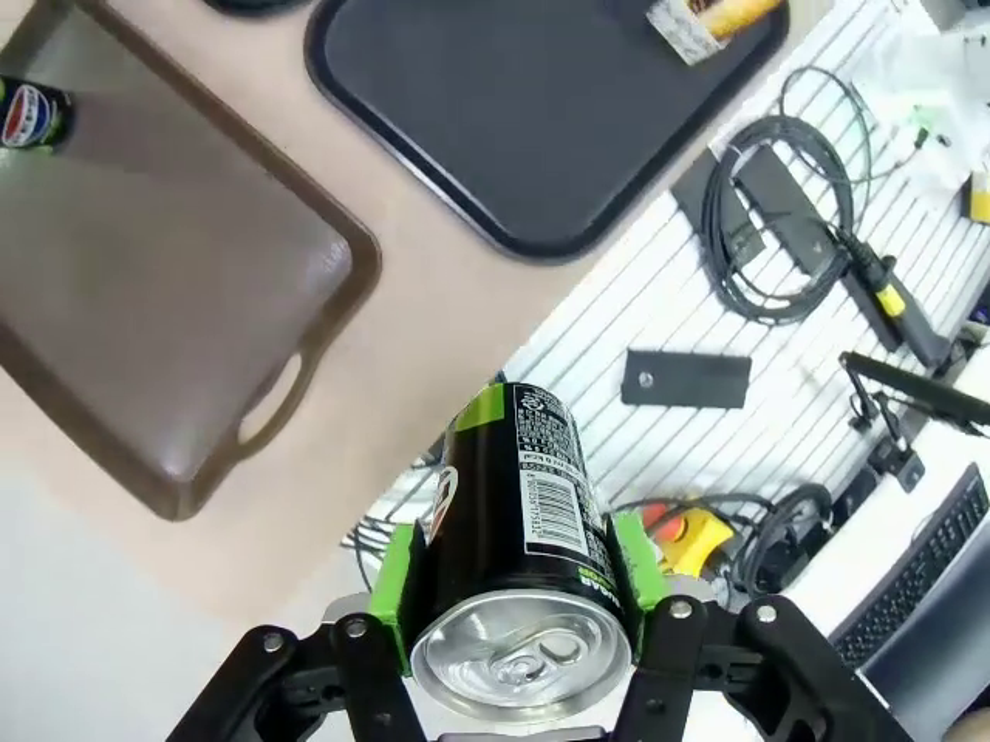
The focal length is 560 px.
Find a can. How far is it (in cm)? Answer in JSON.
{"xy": [523, 642], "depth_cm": 11.0}
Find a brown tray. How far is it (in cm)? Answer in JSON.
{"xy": [177, 262], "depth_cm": 35.3}
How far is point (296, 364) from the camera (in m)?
0.39
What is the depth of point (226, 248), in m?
0.36
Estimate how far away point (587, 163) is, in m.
0.38
